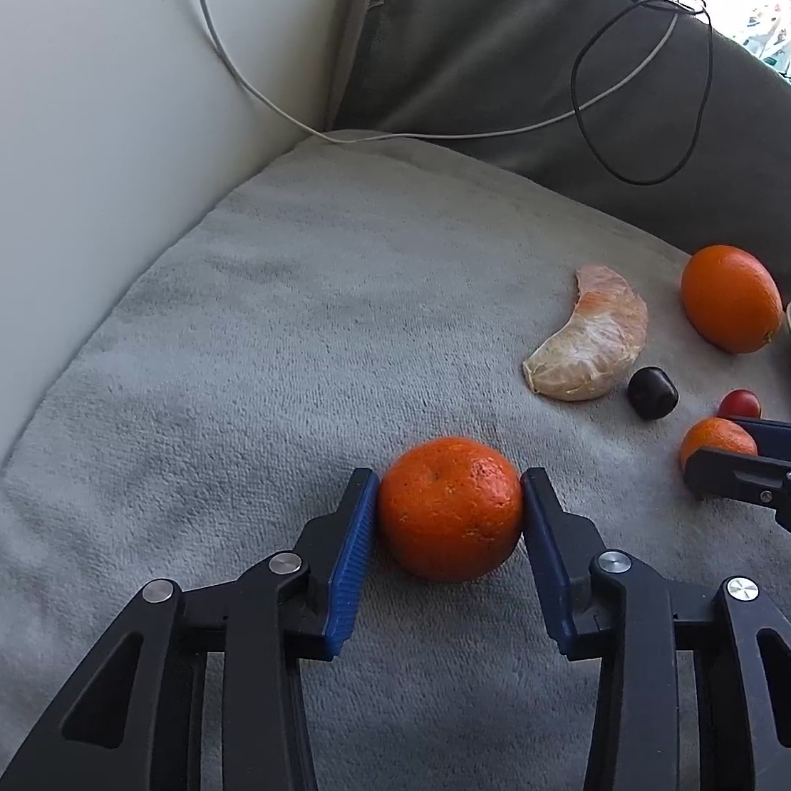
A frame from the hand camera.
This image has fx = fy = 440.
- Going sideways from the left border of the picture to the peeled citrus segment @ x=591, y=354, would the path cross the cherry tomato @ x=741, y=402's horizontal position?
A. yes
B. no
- B
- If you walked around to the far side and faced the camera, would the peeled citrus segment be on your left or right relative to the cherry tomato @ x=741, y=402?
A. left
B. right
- B
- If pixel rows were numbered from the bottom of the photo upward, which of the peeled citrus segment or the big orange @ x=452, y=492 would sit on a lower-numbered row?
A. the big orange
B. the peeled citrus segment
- A
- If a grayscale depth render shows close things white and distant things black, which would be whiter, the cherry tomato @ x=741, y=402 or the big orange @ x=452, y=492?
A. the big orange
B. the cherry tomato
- A
